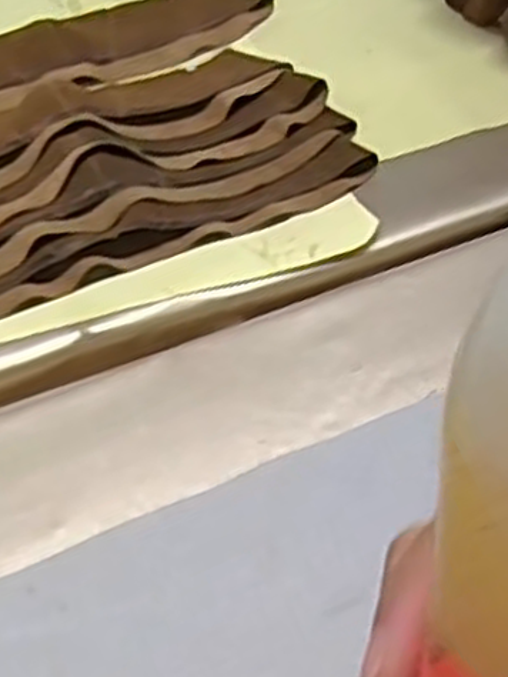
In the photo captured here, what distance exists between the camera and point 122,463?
21.22 inches

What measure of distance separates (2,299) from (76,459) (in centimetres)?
12.3

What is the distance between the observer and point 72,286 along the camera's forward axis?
606 mm

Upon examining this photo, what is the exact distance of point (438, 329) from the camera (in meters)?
0.595

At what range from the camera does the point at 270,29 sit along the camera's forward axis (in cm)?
80.0

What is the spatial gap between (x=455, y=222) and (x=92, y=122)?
26.4cm

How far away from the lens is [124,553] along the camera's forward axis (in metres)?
0.494

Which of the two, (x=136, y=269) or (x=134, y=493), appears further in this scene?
(x=136, y=269)

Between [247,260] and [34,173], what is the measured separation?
157 mm

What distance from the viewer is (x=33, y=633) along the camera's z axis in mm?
475

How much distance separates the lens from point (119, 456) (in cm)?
54.2

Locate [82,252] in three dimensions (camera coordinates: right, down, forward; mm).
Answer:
(-111, -56, 613)

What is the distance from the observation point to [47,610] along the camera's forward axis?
0.482 meters

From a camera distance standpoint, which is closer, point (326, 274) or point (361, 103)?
point (326, 274)

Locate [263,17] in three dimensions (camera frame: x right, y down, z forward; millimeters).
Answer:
(8, -273, 813)

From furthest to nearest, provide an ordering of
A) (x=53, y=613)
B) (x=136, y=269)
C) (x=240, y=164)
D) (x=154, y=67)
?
(x=154, y=67) → (x=240, y=164) → (x=136, y=269) → (x=53, y=613)

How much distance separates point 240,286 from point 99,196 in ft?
0.367

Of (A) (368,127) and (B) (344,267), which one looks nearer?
(B) (344,267)

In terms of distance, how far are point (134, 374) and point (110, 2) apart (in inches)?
16.02

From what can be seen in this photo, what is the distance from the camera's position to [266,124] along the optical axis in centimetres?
70.7

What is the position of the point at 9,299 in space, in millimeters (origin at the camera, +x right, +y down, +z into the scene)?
(-154, -25, 599)

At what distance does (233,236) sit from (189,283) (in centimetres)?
5.0

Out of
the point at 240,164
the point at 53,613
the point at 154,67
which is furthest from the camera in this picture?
the point at 154,67
